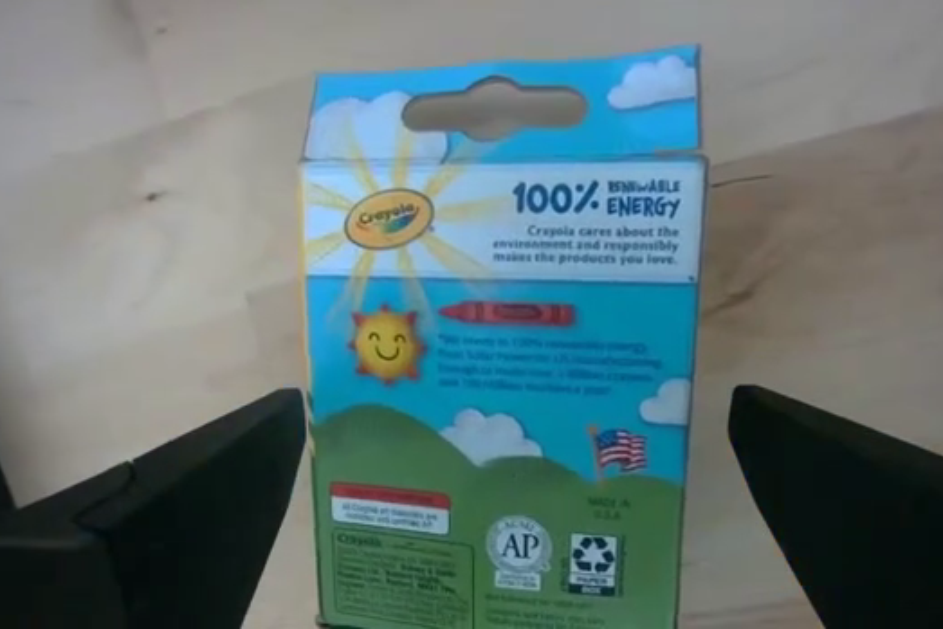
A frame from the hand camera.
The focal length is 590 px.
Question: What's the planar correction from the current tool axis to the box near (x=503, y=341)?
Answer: left 0.005 m and up 0.018 m

